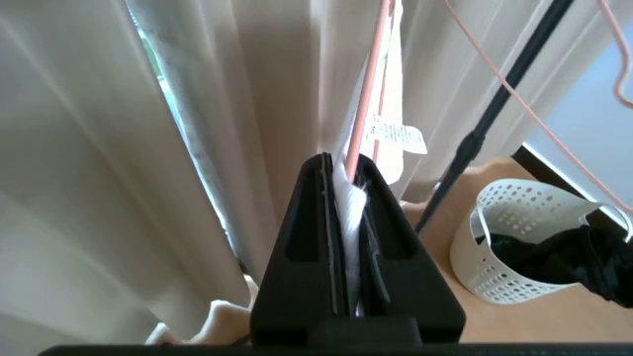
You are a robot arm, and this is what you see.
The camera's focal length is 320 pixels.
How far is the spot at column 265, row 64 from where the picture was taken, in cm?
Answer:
50.4
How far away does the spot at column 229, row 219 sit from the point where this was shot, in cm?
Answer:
75.1
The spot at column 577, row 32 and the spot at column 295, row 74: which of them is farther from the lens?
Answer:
spot at column 577, row 32
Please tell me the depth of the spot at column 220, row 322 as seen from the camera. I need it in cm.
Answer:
116.4
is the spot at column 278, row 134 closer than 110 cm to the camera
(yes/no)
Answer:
Yes.
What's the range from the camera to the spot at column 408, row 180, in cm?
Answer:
112.5
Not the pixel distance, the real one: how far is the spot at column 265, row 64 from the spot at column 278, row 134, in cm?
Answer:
16.3
